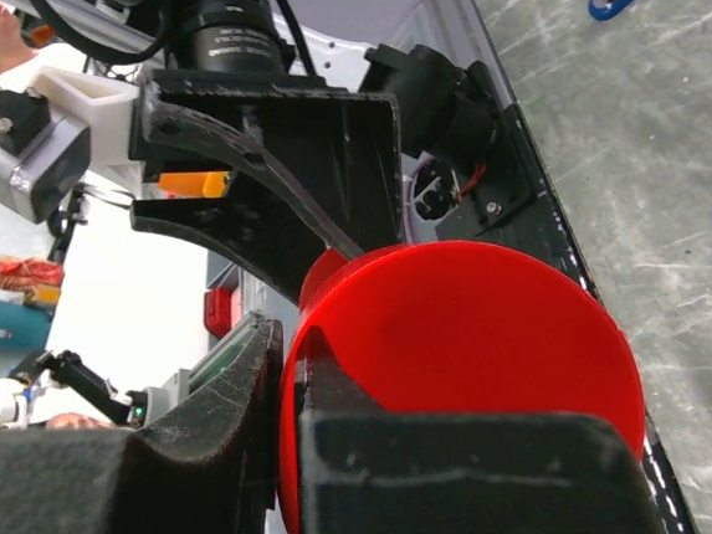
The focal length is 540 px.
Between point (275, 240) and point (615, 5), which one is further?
point (615, 5)

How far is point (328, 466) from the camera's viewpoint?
3.1 cm

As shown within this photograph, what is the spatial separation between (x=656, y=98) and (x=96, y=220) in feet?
9.82

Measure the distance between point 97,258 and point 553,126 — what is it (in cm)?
278.3

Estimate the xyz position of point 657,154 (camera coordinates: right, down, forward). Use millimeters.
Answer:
(216, -81, 401)

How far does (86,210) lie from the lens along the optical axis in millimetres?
2890

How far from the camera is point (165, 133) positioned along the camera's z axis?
190mm

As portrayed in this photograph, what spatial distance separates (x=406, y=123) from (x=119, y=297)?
264.7 cm

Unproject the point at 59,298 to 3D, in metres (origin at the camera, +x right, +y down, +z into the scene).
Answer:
(-1.485, 0.159, 2.583)

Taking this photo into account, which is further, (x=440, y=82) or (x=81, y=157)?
(x=440, y=82)

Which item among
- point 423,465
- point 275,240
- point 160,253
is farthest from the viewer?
point 160,253

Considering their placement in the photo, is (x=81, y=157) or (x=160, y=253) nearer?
(x=81, y=157)

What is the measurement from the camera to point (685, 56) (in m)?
0.41

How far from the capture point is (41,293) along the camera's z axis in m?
2.54

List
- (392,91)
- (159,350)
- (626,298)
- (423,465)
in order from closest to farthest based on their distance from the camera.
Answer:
(423,465) → (626,298) → (392,91) → (159,350)

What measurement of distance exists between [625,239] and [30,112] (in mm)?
383

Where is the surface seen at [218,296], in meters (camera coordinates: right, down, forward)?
(-0.709, 0.150, 2.717)

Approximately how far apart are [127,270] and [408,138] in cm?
270.6

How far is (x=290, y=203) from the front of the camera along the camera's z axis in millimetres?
206

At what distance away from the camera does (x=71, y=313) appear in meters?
2.58

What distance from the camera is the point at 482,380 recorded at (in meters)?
0.15

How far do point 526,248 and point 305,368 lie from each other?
40.6 cm

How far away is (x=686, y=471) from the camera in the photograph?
0.33 m
